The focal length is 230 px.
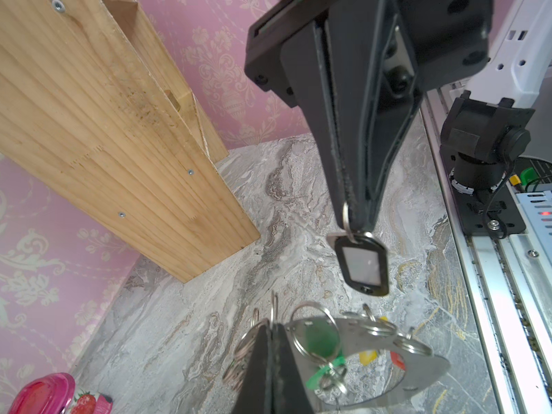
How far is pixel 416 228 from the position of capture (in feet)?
1.290

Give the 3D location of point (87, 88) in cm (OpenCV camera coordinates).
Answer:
(-22.2, -13.1, 26.7)

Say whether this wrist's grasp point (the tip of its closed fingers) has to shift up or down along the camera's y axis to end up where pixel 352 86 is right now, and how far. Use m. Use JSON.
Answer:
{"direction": "up", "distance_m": 0.090}

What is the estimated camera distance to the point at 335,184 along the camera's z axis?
0.092 metres

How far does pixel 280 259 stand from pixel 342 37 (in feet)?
1.324

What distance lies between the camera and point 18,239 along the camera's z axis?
44.5cm

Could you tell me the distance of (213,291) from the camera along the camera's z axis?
0.472 metres

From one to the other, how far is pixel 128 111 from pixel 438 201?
497 millimetres

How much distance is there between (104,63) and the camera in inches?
10.23

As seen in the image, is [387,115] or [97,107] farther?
[97,107]

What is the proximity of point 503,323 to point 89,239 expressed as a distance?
0.772 metres

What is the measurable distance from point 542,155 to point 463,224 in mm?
178

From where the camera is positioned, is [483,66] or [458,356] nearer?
[483,66]

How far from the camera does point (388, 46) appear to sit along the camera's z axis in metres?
0.090

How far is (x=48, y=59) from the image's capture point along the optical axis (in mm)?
242

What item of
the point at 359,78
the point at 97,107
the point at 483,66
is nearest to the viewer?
the point at 359,78

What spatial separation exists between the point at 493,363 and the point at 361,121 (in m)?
0.343

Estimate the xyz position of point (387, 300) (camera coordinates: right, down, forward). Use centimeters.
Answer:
(16.4, 12.7, 34.4)

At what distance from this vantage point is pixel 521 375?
0.835 feet

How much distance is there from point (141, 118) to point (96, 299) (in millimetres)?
483

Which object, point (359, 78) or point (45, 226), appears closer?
point (359, 78)

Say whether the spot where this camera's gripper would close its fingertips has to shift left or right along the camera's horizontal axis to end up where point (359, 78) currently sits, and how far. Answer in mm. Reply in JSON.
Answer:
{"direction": "right", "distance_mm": 32}

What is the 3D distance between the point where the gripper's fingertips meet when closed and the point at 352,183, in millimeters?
66

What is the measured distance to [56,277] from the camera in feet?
1.618

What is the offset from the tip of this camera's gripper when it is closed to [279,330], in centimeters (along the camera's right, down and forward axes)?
(0.3, -0.6, -0.7)

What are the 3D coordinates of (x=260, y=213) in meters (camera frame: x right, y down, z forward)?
(-0.038, 0.014, 0.557)

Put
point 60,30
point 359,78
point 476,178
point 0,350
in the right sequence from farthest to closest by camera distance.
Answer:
1. point 0,350
2. point 476,178
3. point 60,30
4. point 359,78
